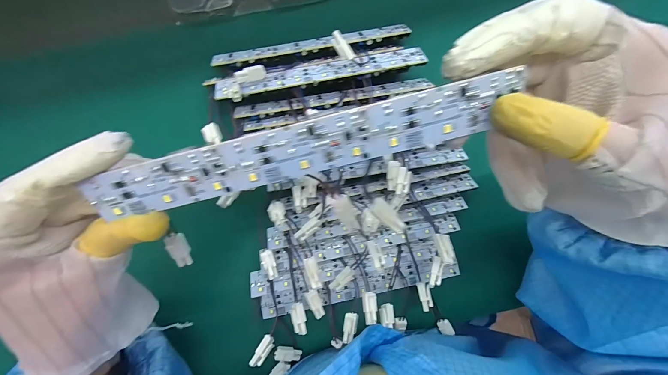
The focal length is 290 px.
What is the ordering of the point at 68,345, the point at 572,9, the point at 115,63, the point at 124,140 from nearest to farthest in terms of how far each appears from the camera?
the point at 572,9 < the point at 124,140 < the point at 68,345 < the point at 115,63

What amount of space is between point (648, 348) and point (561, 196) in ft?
0.467

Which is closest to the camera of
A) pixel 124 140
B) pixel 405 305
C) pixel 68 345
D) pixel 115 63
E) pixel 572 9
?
pixel 572 9

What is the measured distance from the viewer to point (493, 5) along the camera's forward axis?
2.775 ft

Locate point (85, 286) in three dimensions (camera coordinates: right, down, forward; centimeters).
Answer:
(-11.9, 4.8, 13.9)

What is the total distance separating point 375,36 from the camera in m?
0.288

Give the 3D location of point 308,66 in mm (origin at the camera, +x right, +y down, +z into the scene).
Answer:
(-24, -115, 276)

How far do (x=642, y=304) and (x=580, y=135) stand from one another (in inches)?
4.86

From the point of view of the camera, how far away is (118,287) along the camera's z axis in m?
0.152

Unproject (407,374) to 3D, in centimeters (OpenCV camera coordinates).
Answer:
(4.3, 10.8, 16.8)

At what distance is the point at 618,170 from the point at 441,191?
0.566 feet

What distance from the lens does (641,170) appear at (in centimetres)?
10.5

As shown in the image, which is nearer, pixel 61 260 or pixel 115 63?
pixel 61 260

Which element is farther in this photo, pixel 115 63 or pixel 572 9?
pixel 115 63

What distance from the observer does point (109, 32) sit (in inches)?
23.85

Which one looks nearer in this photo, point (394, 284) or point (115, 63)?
point (394, 284)

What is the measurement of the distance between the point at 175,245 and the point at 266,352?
0.130 m

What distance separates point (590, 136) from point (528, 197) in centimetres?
3.8

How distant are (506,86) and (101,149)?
0.550 ft

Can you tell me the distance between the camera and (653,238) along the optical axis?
0.448ft

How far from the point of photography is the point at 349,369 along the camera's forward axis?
16.8 cm

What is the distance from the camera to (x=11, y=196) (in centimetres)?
11.3

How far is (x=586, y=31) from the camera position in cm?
11.1
